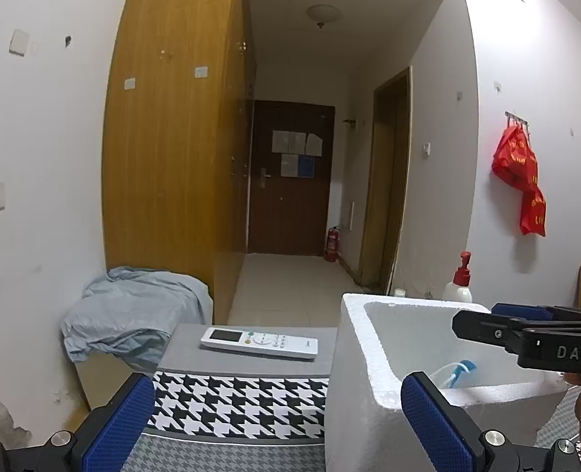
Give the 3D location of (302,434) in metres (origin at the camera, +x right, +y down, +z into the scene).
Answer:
(0.016, 0.225, 0.287)

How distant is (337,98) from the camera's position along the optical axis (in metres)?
3.695

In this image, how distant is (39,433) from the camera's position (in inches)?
23.89

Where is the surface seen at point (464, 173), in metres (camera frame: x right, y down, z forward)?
(0.935, -0.375, 1.397)

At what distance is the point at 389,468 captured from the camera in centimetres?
14.2

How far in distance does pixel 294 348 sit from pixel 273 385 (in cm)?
8.8

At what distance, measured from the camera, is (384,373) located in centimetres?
16.8

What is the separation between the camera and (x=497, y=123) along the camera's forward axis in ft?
4.102

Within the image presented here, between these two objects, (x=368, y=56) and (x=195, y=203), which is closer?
(x=195, y=203)

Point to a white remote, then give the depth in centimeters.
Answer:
(259,344), 45.2 centimeters

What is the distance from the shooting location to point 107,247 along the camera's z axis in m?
1.333

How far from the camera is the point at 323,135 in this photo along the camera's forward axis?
3785 millimetres

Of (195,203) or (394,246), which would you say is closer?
(195,203)

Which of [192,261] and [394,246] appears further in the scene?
[394,246]

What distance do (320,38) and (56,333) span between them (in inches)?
129.20

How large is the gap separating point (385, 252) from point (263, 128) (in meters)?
2.203

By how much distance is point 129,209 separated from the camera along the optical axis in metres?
1.309

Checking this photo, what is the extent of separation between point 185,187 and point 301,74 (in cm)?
307.5
